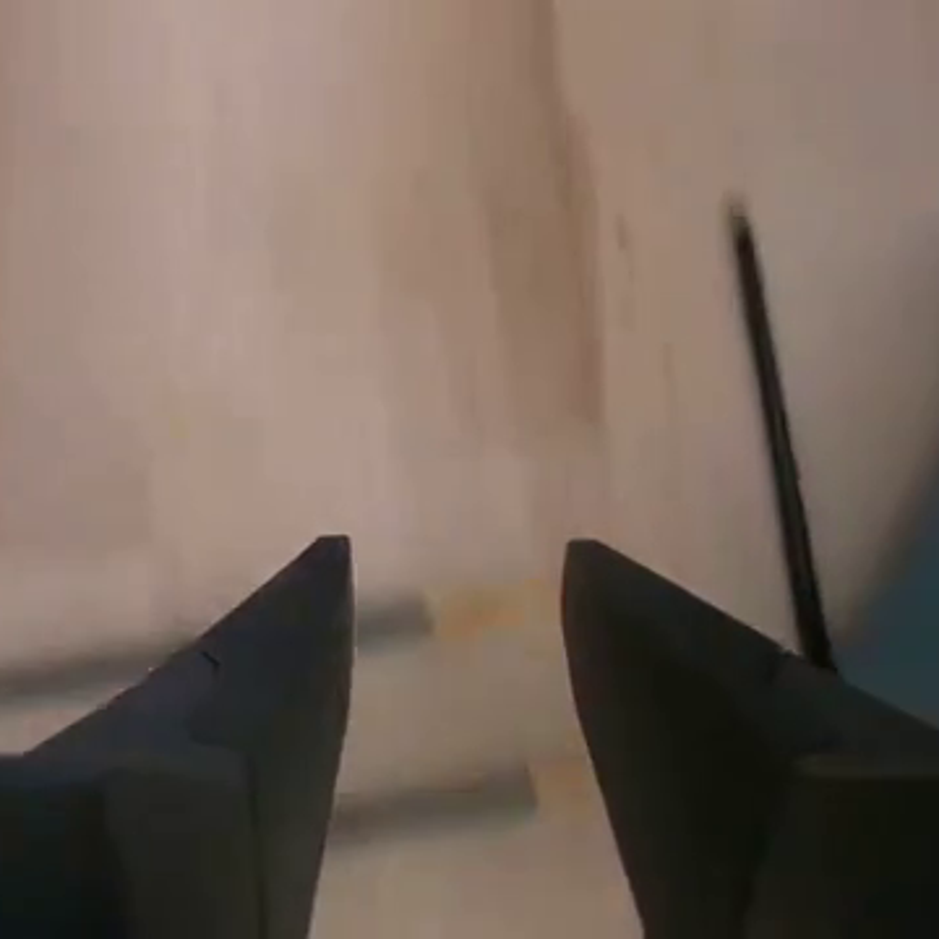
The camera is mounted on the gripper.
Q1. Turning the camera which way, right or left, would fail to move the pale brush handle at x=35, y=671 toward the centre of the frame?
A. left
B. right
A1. B.

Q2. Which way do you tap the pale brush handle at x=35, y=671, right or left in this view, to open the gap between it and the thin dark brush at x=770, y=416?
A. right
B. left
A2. B.

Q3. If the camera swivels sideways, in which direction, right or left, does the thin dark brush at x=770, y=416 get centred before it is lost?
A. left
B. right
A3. B.

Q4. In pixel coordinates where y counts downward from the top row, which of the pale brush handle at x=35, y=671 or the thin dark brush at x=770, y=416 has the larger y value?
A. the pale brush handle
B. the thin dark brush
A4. A.

